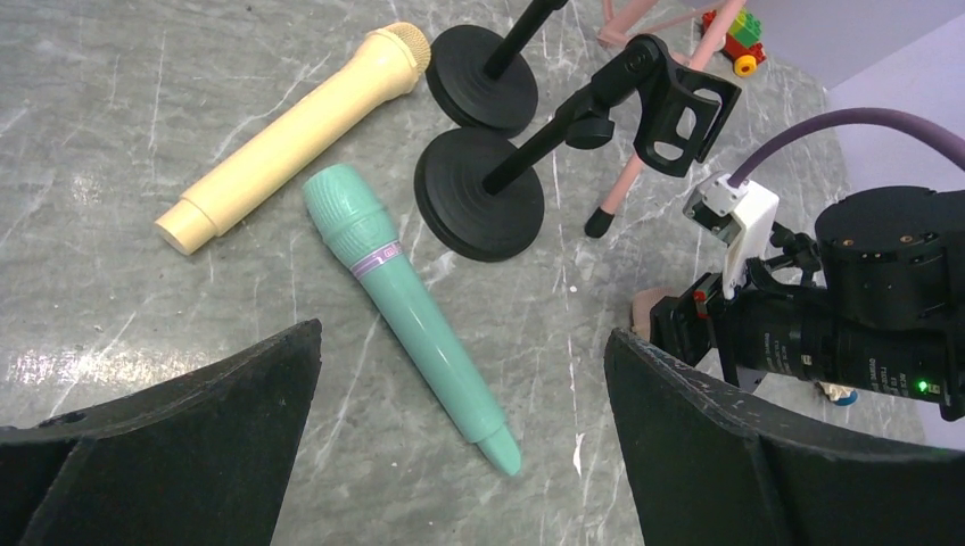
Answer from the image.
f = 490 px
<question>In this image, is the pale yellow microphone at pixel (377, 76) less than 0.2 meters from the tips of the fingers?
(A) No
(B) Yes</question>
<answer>(A) No</answer>
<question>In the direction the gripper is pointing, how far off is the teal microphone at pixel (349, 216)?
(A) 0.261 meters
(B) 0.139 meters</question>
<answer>(B) 0.139 meters</answer>
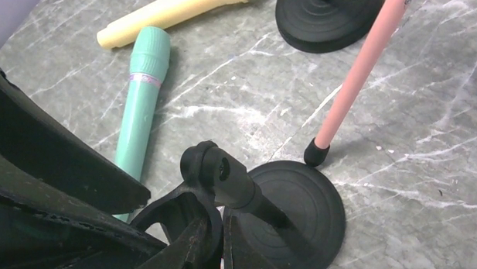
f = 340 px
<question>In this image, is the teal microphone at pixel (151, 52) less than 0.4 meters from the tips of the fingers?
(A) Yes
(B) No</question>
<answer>(A) Yes</answer>
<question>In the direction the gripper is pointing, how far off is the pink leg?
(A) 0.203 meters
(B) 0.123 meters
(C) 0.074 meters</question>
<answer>(B) 0.123 meters</answer>
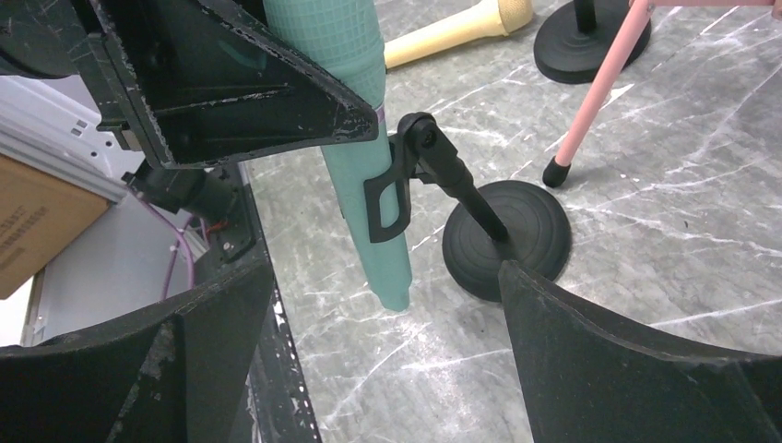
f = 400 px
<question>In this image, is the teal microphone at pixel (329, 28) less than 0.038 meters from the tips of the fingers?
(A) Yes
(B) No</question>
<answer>(B) No</answer>
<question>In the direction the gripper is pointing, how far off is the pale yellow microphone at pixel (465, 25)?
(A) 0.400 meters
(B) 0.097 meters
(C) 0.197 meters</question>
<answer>(A) 0.400 meters</answer>
